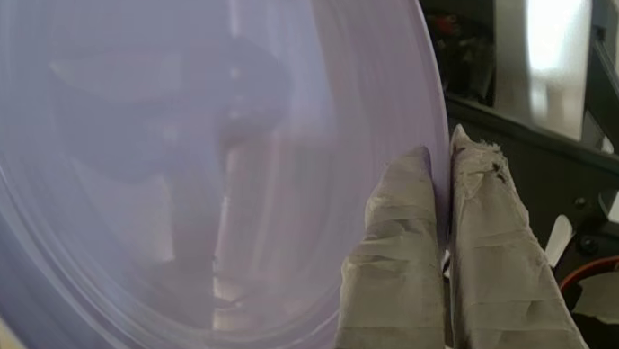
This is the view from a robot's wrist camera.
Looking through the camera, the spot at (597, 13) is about 0.48 m away.
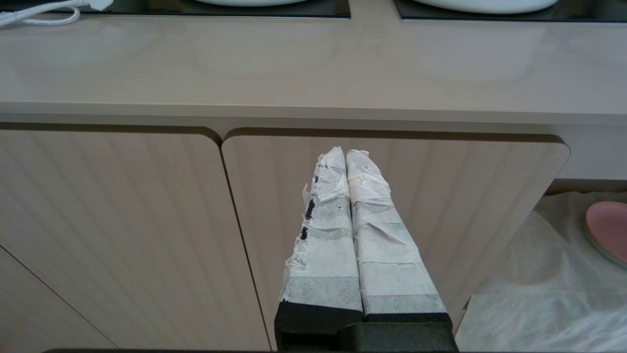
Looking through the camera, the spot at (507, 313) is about 0.70 m away.
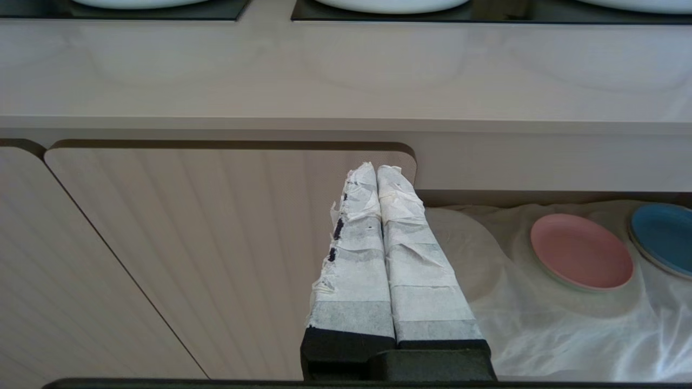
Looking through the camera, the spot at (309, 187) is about 0.41 m away.
